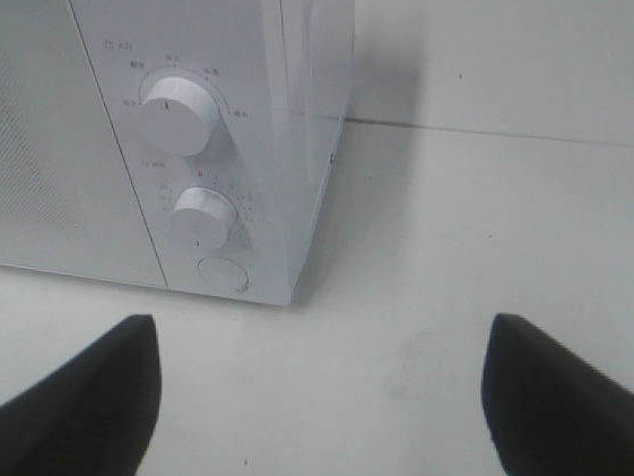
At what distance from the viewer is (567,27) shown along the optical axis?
2.218ft

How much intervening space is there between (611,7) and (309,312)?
584mm

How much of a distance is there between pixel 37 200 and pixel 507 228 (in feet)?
1.168

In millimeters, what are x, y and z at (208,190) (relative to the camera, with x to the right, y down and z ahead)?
(-63, -28, 328)

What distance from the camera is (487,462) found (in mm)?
345

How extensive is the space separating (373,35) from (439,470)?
1.690 feet

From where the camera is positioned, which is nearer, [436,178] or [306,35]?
[306,35]

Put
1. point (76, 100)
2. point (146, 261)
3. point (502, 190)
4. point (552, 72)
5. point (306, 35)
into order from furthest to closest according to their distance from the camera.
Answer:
point (552, 72) → point (502, 190) → point (146, 261) → point (306, 35) → point (76, 100)

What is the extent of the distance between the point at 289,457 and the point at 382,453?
0.056m

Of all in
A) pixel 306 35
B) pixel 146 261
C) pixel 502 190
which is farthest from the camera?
pixel 502 190

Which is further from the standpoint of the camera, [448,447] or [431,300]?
[431,300]

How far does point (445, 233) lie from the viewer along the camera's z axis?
1.546 ft

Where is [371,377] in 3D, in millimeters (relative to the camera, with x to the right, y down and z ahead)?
(36, 93, 385)

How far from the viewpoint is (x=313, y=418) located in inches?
14.42

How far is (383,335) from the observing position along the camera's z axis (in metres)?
0.407

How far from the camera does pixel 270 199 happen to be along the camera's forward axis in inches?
12.92

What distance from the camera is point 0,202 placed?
37.2 cm

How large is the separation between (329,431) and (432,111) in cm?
35.2

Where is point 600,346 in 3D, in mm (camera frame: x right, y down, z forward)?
(196, 75, 397)

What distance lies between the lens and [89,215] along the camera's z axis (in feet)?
1.195

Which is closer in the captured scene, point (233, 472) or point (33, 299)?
point (233, 472)

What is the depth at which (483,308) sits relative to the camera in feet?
1.380

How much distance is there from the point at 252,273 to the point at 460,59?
40.5cm
